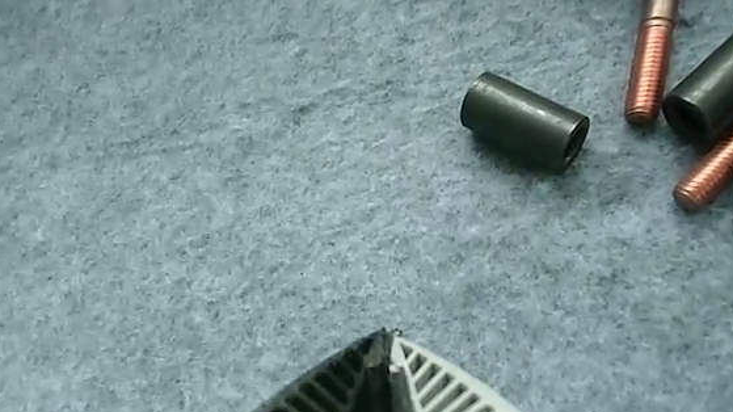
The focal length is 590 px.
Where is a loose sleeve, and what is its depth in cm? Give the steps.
Location: (523, 121)
Edges: (463, 98), (579, 152)
Apparent size = √((579 − 463)² + (152 − 98)²) = 128 px
Real size ≈ 3.8 cm
Depth = focal length × real size / apparent size = 590 × 3.8 / 128 = 17.5 cm
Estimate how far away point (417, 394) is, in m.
0.110
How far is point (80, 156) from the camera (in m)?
0.226
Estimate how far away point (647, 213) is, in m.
0.169
